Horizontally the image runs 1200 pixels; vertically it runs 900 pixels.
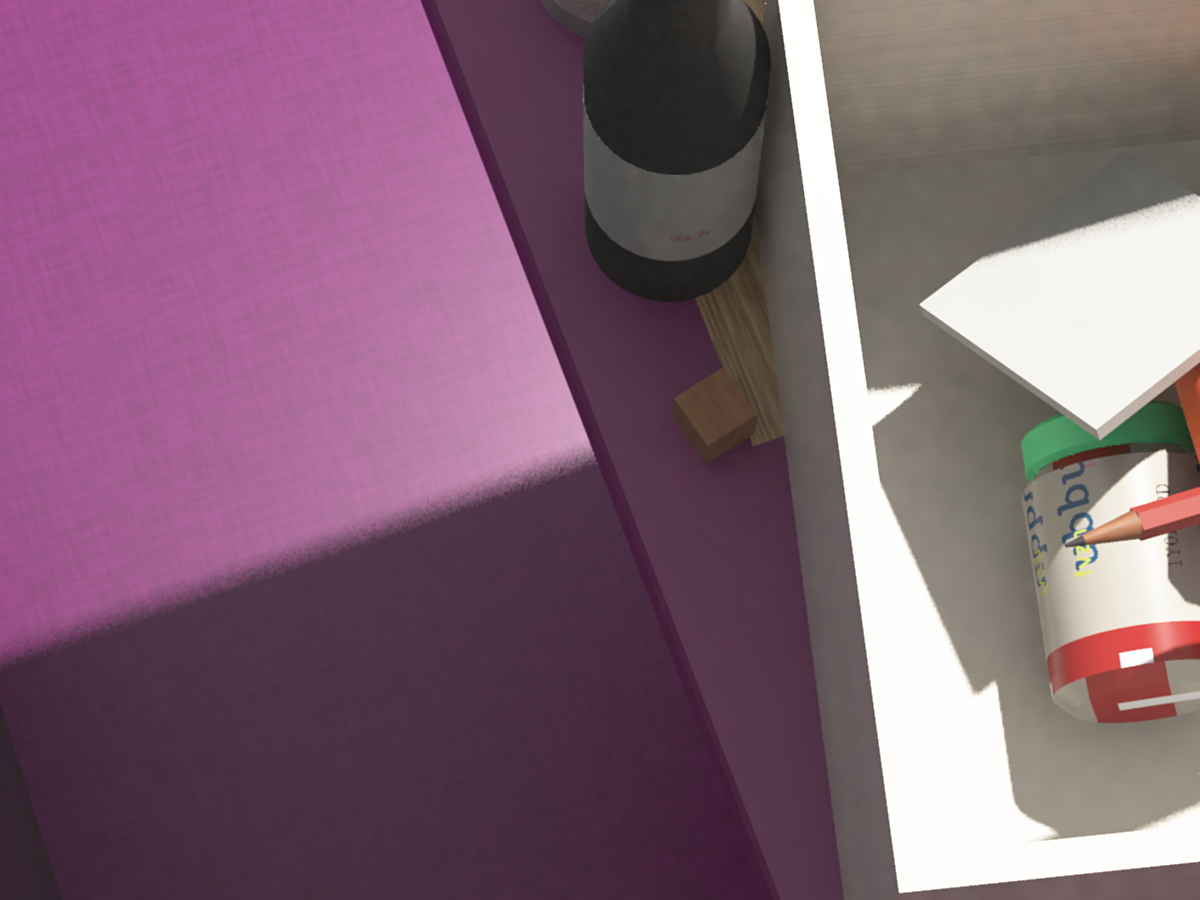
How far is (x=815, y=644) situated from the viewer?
113.0 cm

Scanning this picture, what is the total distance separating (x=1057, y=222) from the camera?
3.715ft

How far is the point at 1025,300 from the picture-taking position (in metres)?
1.111

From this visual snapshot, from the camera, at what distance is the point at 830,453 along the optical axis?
3.338ft

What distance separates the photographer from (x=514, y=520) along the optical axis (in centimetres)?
194.3

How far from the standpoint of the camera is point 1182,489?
1.099 m

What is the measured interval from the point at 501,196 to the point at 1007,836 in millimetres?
294

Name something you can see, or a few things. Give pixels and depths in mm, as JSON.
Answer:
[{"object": "jar", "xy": [1115, 590], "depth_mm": 1085}]

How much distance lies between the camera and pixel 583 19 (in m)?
1.204

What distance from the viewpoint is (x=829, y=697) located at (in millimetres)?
1099

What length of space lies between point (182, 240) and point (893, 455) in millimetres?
914

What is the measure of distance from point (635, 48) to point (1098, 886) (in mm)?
290

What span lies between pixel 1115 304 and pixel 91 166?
3.411ft

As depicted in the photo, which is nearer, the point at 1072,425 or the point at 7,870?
the point at 1072,425

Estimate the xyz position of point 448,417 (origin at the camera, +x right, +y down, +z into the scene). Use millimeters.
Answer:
(-89, -19, 1963)

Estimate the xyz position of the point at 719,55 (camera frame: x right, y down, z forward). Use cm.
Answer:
(3.7, -12.2, 102.9)

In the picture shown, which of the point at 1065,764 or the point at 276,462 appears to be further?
the point at 276,462

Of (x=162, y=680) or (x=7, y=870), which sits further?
(x=162, y=680)
